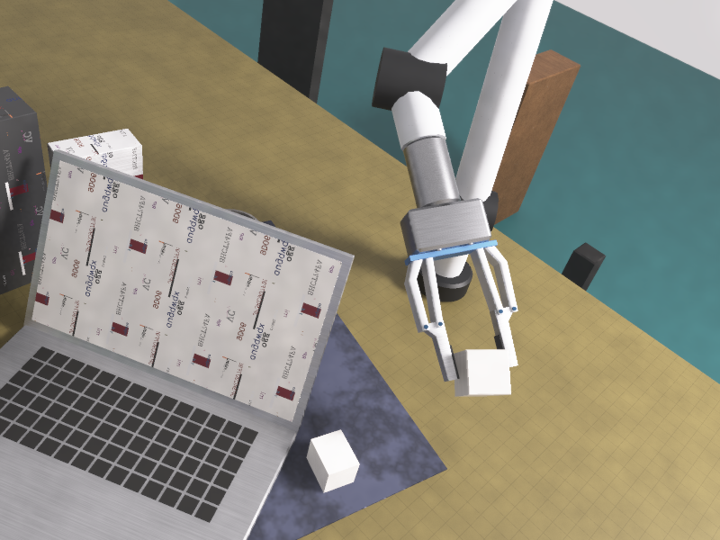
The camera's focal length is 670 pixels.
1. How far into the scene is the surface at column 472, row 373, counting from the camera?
About 64.7 centimetres from the camera.
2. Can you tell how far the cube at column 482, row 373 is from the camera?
Maybe 64.9 centimetres.
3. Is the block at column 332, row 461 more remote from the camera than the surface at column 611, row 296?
Nope
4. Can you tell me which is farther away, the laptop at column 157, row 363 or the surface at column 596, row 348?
The surface at column 596, row 348 is the farther one.
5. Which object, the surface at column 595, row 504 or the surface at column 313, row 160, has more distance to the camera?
The surface at column 313, row 160 is further.
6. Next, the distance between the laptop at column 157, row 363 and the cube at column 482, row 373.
approx 35.7 centimetres
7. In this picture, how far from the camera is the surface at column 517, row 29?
75.7 centimetres, roughly.
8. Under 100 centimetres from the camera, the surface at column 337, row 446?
Yep
